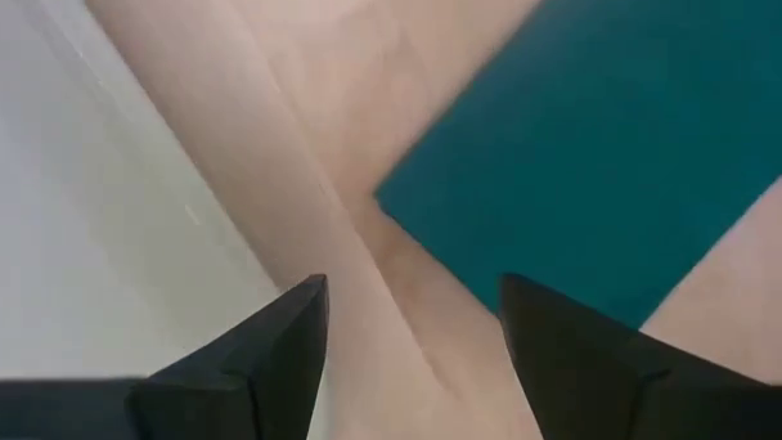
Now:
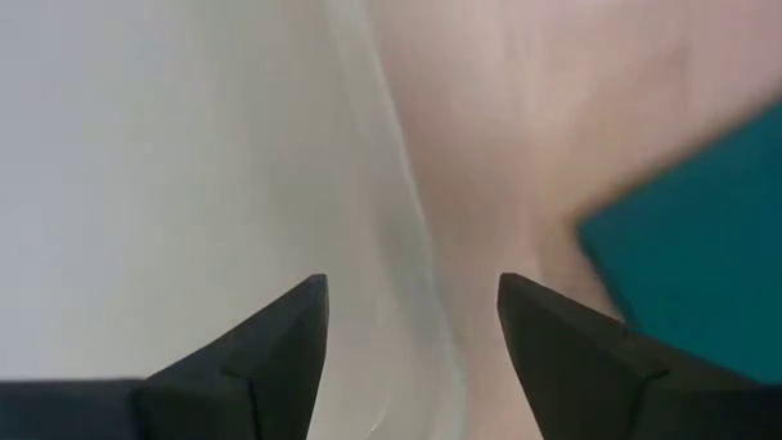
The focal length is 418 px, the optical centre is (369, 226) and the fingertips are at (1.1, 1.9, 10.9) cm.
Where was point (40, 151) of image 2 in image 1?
out of view
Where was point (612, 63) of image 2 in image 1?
[359, 58]
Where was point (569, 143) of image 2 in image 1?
[347, 128]
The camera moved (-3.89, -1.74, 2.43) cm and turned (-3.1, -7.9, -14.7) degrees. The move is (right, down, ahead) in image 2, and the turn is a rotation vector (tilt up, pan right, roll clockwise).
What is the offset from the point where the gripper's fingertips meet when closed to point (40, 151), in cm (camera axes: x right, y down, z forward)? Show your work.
In image 1: out of view, so can't triangulate
Depth ≈ 13.2 cm
Right of the camera = (x − centre x) × depth / focal length = (40 − 369) × 13.2 / 418 = -10.4 cm
Down from the camera = (y − centre y) × depth / focal length = (151 − 226) × 13.2 / 418 = -2.4 cm
From the fingertips = (right, down, depth) − fingertips = (-10.4, -2.4, 13.2) − (1.1, 1.9, 10.9) = (-11.5, -4.3, 2.3) cm
Between the fingers? no
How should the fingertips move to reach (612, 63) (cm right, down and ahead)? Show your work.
In image 1: (359, 58)
Lens distortion: small
Without the rotation = (359, 58) rotated by (3.1, 7.9, 14.7) degrees = (464, 39)
Disparity in x = 464 − 612 = -148 px
Pixels from centre = 464 − 369 = 95 px
Depth = (focal length × move right − pixels from centre × move ahead) / disparity = (418 × (-3.89) − 95 × 2.43) / (-148) = (-1626.02 − 230.85) / (-148) = -1856.87 / (-148) = 12.5 cm
Right of the camera ≈ 7.4 cm
Down from the camera ≈ -5.0 cm
From the fingertips = (right, down, depth) − fingertips = (7.4, -5.0, 12.5) − (1.1, 1.9, 10.9) = (6.3, -6.9, 1.6) cm
Between the fingers? no
